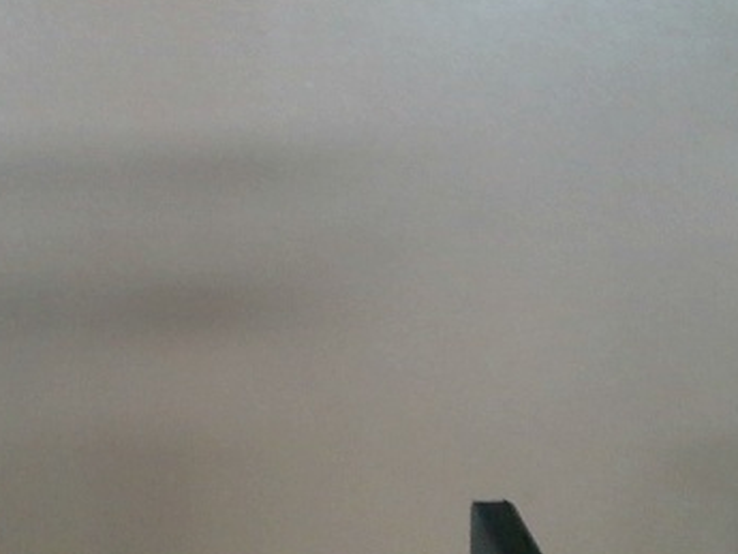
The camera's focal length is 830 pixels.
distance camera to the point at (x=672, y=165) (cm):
55.1
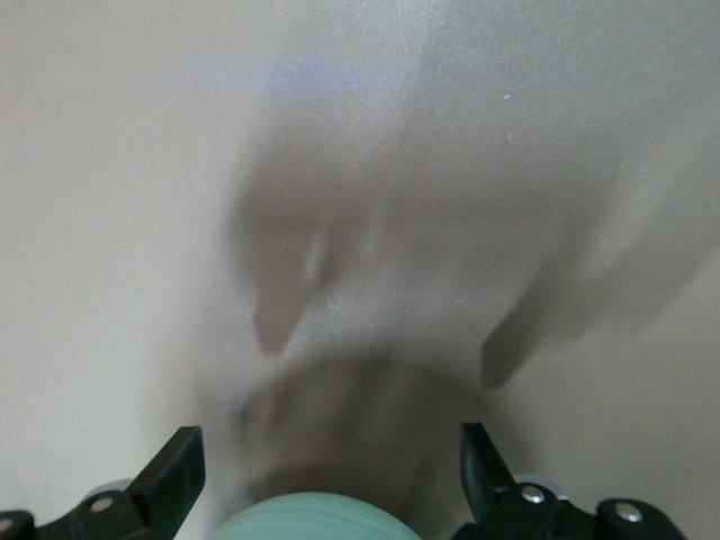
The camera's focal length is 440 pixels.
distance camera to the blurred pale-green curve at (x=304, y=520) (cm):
16.5
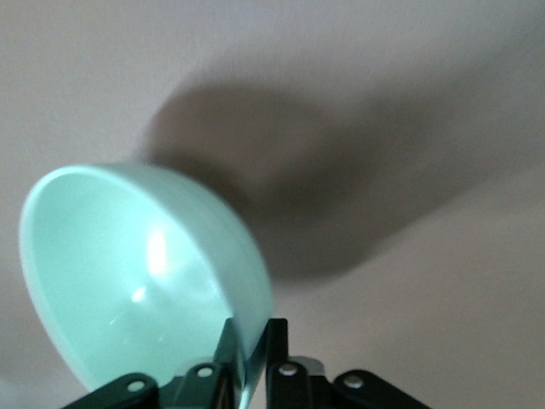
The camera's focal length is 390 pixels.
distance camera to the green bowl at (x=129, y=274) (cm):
21.6
